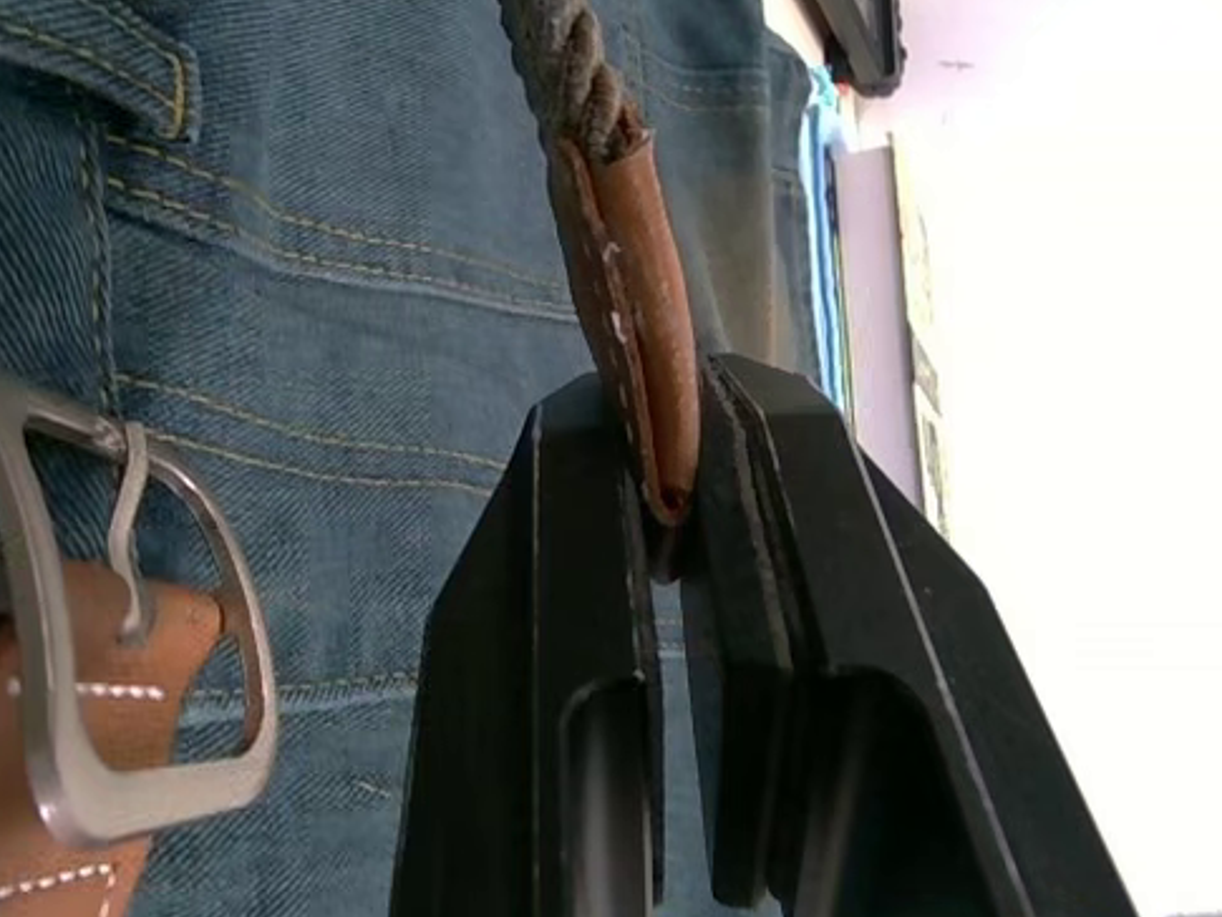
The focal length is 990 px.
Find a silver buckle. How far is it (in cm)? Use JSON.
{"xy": [97, 804], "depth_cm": 8.5}
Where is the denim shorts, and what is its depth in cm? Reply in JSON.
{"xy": [165, 129], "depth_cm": 12.5}
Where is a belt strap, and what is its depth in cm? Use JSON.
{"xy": [13, 913], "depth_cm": 8.4}
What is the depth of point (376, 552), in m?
0.168
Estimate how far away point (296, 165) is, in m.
0.167
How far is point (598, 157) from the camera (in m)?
0.068
